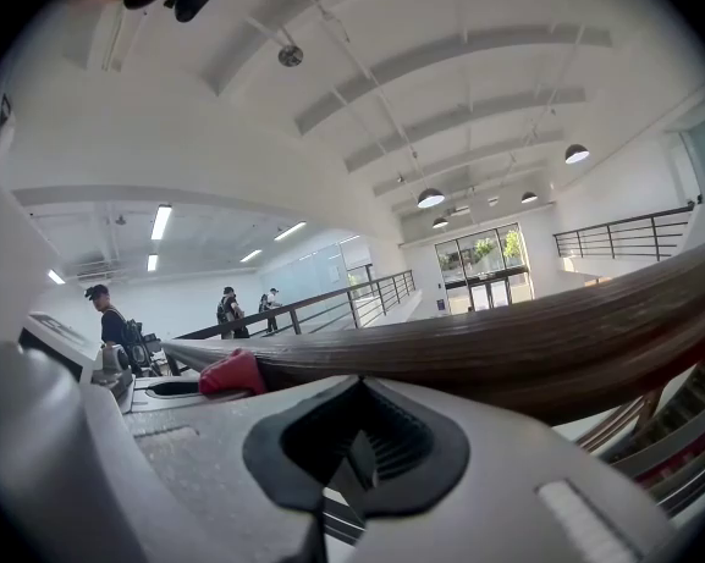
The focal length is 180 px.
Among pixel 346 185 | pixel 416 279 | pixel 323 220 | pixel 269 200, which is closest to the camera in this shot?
pixel 269 200

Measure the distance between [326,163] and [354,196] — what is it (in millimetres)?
984

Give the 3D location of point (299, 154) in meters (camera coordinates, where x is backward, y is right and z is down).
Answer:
(-2.483, -0.819, -1.952)

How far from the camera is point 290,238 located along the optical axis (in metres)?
6.090

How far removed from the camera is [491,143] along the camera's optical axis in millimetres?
3131

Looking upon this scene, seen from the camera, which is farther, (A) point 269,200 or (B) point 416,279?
(B) point 416,279

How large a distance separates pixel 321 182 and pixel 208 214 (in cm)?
308.9

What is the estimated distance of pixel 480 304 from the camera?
627.4 cm

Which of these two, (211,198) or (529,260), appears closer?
(211,198)

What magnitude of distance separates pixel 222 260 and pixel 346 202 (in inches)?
193.61

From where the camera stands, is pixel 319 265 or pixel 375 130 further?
pixel 319 265

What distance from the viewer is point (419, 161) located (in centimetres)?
389.9

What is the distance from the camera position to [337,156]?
340.4 centimetres

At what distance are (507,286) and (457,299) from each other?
201.4cm

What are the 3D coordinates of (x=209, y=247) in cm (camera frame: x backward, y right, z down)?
(-527.9, -475.8, -115.7)

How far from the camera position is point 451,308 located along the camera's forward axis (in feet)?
22.067

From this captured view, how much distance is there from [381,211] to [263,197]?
4103mm

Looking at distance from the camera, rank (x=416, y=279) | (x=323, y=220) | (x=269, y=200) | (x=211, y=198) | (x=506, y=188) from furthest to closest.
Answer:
(x=416, y=279)
(x=506, y=188)
(x=323, y=220)
(x=269, y=200)
(x=211, y=198)

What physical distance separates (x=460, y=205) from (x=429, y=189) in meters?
3.026

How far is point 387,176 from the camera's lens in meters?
4.456

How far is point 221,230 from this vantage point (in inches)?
183.02

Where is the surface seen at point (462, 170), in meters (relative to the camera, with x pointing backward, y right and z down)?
(-4.282, 3.068, -3.176)

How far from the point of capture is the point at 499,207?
15.080 ft
